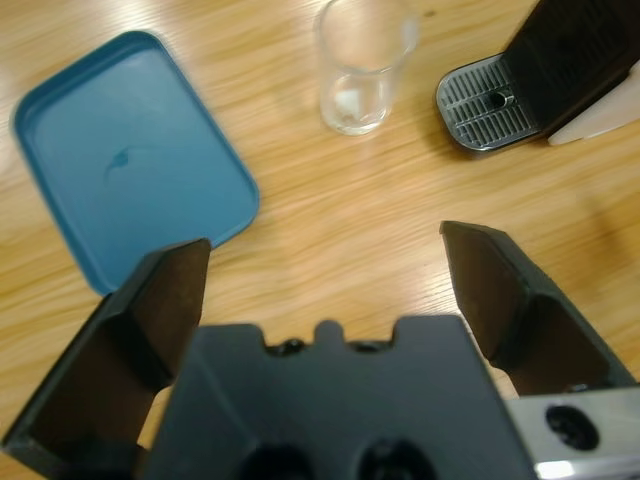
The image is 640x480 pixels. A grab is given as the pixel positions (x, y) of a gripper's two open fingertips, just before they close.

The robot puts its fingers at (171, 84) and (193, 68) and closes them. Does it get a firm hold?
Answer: Yes

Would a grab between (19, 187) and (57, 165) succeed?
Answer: Yes

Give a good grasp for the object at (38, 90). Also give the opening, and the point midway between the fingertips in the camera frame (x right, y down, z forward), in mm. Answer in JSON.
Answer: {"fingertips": [[176, 110], [217, 86]], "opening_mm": 46, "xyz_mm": [-126, -156, 288]}

